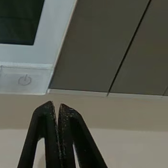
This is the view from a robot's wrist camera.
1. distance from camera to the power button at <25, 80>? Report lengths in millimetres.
125
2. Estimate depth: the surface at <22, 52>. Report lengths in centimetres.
11.6
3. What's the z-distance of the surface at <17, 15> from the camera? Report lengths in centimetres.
10.6
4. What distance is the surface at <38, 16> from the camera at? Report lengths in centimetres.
10.9
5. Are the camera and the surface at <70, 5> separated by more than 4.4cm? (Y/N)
Y.
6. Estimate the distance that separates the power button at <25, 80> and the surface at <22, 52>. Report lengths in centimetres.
1.3
